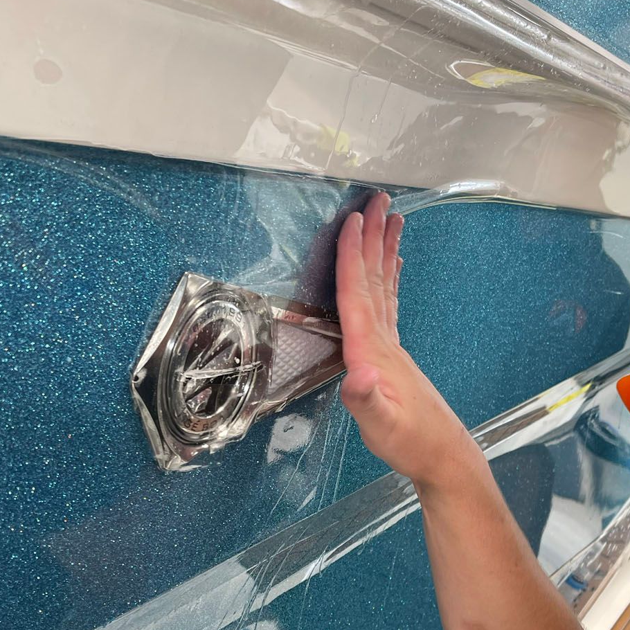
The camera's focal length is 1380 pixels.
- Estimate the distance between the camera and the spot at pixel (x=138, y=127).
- 92.1 centimetres
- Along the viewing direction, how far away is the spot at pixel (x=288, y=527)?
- 119.0 centimetres
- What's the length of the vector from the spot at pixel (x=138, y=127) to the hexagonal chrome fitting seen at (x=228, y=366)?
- 20.0 centimetres
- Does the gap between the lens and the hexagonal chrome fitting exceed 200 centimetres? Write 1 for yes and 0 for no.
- 0
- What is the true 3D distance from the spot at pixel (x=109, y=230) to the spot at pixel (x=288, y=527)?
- 35.0 centimetres
